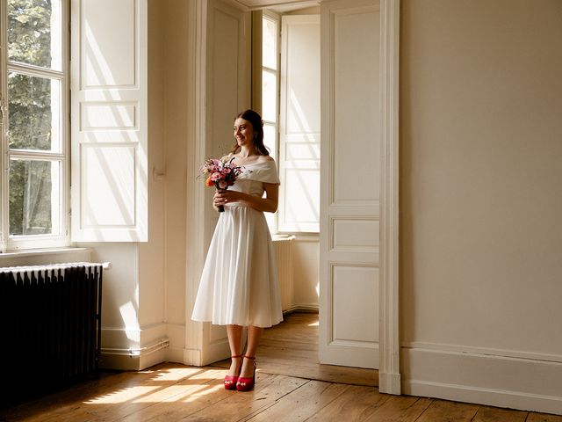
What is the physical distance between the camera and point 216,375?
14.2 ft

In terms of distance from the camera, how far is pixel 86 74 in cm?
447

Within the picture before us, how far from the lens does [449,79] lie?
3.85 meters

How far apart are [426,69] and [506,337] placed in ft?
5.45

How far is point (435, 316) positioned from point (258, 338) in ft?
3.68

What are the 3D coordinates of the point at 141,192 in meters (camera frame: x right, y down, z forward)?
(-0.96, -0.12, 4.41)

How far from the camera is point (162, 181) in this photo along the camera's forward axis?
182 inches

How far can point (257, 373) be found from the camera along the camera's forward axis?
4.42 meters

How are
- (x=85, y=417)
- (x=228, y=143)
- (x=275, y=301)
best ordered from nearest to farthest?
(x=85, y=417), (x=275, y=301), (x=228, y=143)

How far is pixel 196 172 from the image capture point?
15.1ft

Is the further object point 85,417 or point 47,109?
point 47,109

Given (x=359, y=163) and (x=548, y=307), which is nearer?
(x=548, y=307)

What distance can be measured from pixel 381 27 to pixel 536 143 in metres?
1.18

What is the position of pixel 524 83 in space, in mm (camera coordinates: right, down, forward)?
(1399, -733, 3664)

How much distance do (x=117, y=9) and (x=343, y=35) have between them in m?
1.63

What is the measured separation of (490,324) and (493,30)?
1.73 meters

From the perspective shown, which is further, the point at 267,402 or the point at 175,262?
the point at 175,262

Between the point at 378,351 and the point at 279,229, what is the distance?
266 centimetres

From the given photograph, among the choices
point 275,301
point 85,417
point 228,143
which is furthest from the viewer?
point 228,143

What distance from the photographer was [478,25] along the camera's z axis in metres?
3.78

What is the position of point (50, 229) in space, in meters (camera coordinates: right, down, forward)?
(-1.59, 0.13, 4.40)

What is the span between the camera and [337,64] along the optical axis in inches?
187

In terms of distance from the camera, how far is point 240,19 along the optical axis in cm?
491
